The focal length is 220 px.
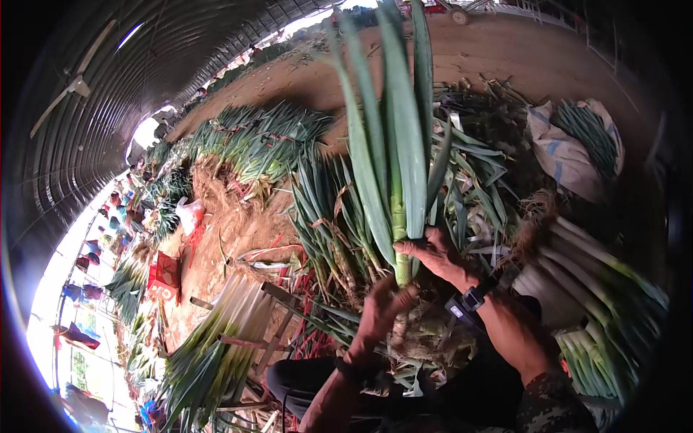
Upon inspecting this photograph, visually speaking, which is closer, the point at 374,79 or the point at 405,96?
the point at 405,96

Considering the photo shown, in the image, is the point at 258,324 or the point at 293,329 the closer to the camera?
the point at 258,324

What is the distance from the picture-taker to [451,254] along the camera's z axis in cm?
32.8

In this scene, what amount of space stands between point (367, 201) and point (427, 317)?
51.2 cm

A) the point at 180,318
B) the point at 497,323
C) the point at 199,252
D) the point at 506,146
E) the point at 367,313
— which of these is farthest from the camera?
the point at 199,252

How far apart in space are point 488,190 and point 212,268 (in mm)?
1778

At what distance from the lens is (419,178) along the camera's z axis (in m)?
0.33

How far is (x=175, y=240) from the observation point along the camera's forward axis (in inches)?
77.44

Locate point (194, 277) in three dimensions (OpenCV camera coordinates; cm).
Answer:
(-122.2, 51.1, 147.2)

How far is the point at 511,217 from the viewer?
0.75m

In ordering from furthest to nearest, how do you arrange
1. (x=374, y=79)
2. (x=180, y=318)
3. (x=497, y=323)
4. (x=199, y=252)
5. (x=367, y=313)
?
(x=199, y=252) → (x=180, y=318) → (x=367, y=313) → (x=374, y=79) → (x=497, y=323)

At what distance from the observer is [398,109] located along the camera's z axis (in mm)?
314

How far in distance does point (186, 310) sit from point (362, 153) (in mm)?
1779

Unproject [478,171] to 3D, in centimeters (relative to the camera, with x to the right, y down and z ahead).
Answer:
(53.9, -17.5, 75.6)

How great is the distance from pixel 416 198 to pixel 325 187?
0.79 meters

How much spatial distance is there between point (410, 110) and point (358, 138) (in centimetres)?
9.6

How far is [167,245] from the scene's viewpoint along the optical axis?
2.00m

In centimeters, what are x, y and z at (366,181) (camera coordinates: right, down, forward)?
(3.8, -5.5, 35.5)

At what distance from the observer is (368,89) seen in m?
0.33

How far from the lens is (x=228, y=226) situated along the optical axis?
1.61m

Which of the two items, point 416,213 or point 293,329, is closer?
point 416,213

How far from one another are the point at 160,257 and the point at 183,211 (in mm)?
527

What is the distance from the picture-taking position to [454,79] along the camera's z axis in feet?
7.37
